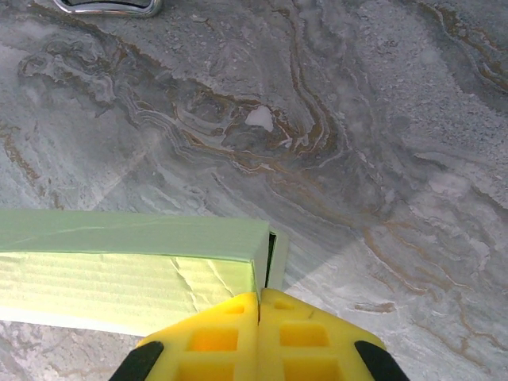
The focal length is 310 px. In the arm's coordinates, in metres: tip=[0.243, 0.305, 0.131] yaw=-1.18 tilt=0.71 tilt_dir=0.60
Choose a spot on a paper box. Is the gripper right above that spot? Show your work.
Paper box: pixel (136, 263)
Spot straight below the gripper: (288, 287)
Error right in the picture ≈ -0.036 m
Error up in the picture ≈ 0.014 m
Picture right, in the arm's axes = (cos(yaw), sin(yaw)) = (cos(-1.18), sin(-1.18)) = (0.381, -0.925)
Picture up, in the arm's axes = (-sin(yaw), cos(yaw)) = (0.925, 0.381)
Move = error right × picture right + error up × picture up = -0.036 × (0.381, -0.925) + 0.014 × (0.925, 0.381) = (-0.001, 0.039) m
Target = tip + move = (0.243, 0.305) + (-0.001, 0.039) = (0.242, 0.344) m
Distance to move = √((-0.001)² + 0.039²) = 0.039 m
Lined up (within 0.02 m)? 0.039 ≥ 0.02, so no
